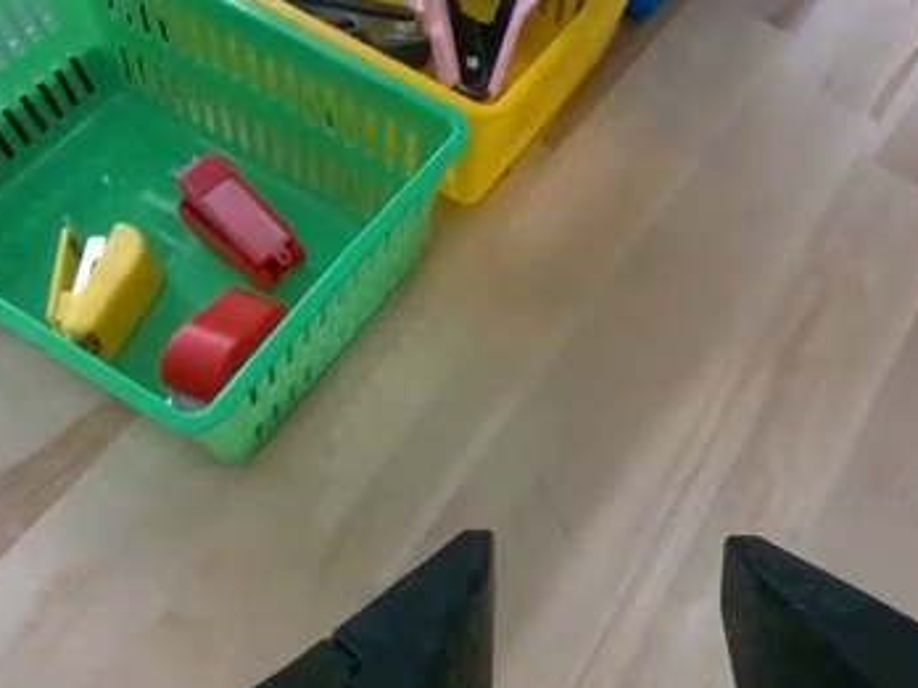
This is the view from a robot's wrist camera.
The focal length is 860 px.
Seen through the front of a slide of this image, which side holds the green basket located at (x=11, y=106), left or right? left
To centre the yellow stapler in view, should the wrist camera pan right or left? left
